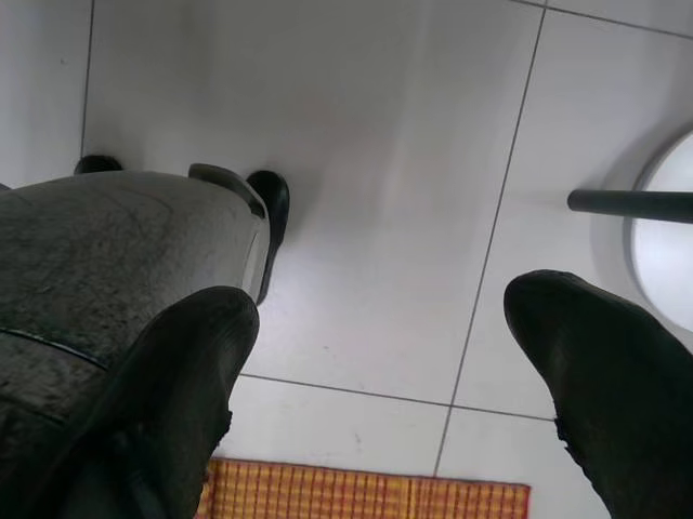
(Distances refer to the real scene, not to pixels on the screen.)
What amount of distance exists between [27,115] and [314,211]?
0.375m

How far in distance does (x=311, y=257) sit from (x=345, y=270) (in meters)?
0.052

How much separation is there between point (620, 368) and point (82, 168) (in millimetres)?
617

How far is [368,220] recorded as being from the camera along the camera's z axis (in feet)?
1.980

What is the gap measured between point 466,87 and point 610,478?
57.8 cm

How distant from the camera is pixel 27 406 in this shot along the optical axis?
0.247 ft

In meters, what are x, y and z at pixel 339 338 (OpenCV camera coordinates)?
(-0.010, 0.122, 0.630)

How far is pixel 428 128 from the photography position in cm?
58.4

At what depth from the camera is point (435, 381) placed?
2.115 feet

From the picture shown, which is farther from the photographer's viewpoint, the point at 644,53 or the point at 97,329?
the point at 644,53

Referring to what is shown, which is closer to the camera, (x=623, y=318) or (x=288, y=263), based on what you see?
(x=623, y=318)

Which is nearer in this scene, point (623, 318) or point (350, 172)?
point (623, 318)

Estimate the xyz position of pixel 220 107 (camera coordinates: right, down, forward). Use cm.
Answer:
(-16.2, -18.8, 56.3)

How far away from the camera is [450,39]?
0.562 metres

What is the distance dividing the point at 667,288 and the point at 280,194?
538 millimetres

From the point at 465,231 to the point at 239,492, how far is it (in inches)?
20.22

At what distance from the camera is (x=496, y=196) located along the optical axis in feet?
1.980

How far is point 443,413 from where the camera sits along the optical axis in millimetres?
664

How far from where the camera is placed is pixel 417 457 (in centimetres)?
66.9

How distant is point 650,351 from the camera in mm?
66

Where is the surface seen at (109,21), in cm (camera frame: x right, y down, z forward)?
(-29.4, -29.0, 54.4)
